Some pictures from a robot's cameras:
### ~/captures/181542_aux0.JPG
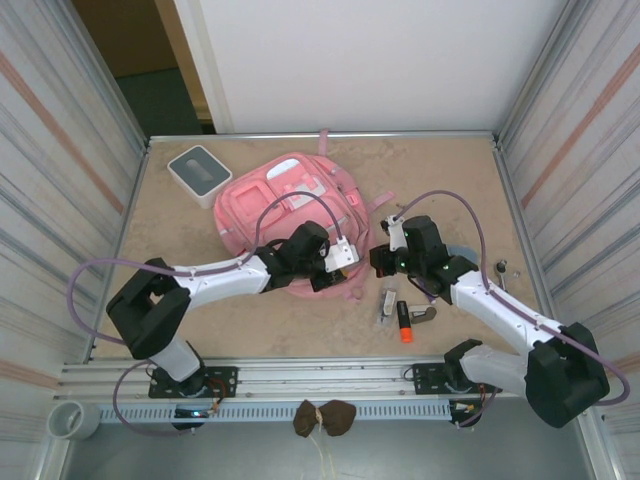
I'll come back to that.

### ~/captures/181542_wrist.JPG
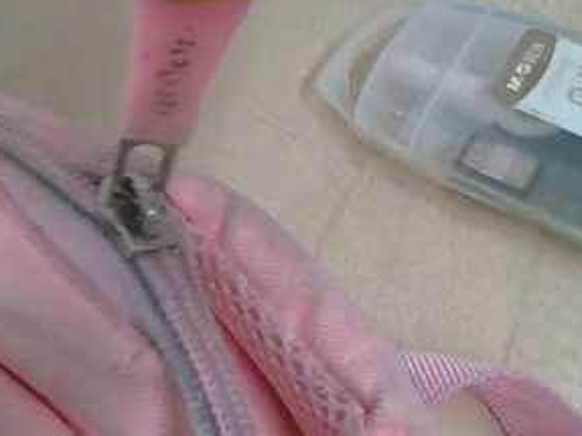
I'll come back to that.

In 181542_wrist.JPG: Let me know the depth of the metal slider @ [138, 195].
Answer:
From the look of it, the metal slider @ [138, 195] is 0.116 metres from the camera.
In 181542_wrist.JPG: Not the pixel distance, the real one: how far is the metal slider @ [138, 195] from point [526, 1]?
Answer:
distance from the metal slider @ [138, 195] to point [526, 1] is roughly 0.144 metres
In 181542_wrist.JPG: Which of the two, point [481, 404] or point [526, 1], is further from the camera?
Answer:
From the camera's viewpoint, the farther of point [481, 404] and point [526, 1] is point [526, 1].
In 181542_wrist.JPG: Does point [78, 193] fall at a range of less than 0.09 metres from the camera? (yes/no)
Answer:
no
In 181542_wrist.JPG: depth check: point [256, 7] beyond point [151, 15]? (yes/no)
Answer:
yes
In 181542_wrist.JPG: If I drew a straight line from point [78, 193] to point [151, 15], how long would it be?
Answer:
Straight-line distance, point [78, 193] to point [151, 15]: 0.037 metres.
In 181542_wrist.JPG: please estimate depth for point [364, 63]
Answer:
The camera sees point [364, 63] at a depth of 0.212 metres.
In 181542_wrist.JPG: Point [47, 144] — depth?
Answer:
The distance between the lens and point [47, 144] is 0.123 metres.
